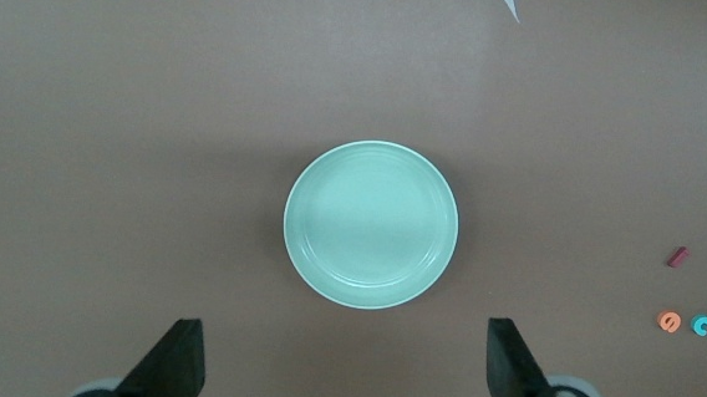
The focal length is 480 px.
Prompt: How far does the camera sit from the green plate at pixel (x=371, y=222)? Reply in plain English.
Response: Its depth is about 22.2 inches.

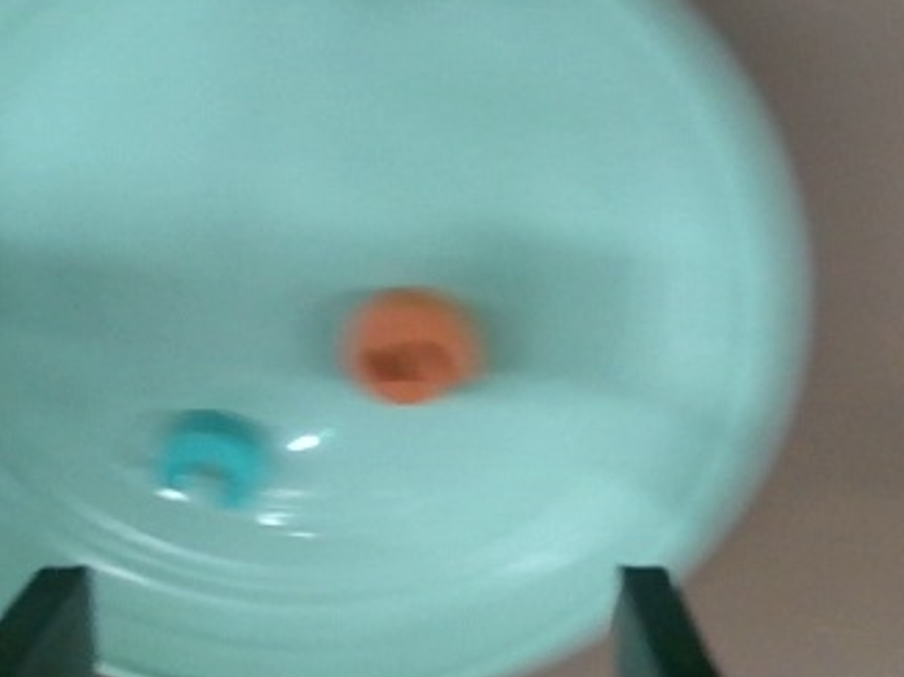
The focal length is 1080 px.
Prompt: How far does the camera sit from the green plate at pixel (x=189, y=89)? Reply in plain English.
Response: Its depth is about 8.1 inches.

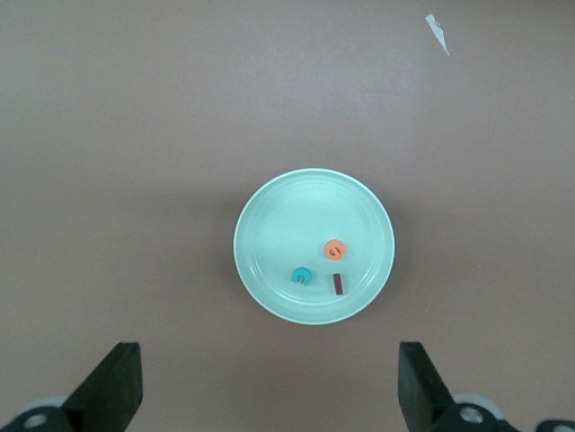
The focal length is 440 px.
Prompt: How far does the camera sit from the plate at pixel (x=313, y=237)? Reply in plain English.
Response: Its depth is about 21.7 inches.

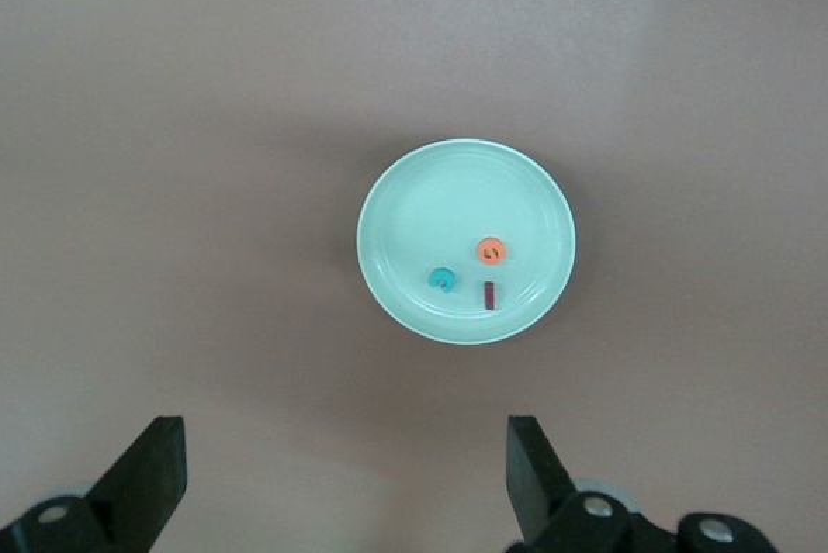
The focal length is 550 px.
Prompt: How far does the camera sit from the plate at pixel (x=467, y=228)? Reply in plain English.
Response: Its depth is about 20.1 inches.

